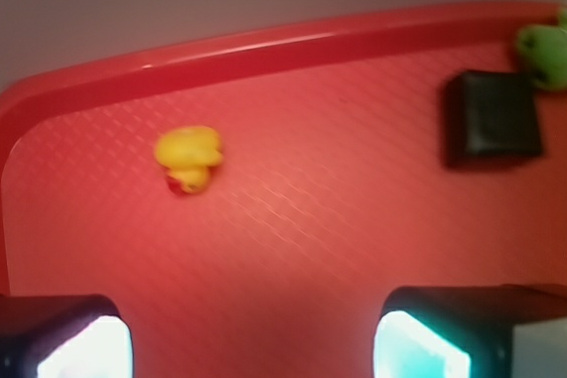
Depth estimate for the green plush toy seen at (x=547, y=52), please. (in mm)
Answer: Approximately 155 millimetres
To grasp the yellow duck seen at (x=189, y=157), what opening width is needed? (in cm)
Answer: Approximately 3.1 centimetres
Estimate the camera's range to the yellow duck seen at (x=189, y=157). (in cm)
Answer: Approximately 15.2 centimetres
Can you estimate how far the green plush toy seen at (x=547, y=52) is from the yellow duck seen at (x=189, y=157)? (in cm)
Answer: Approximately 19.8 centimetres
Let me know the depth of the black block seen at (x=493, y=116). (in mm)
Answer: Approximately 149 millimetres
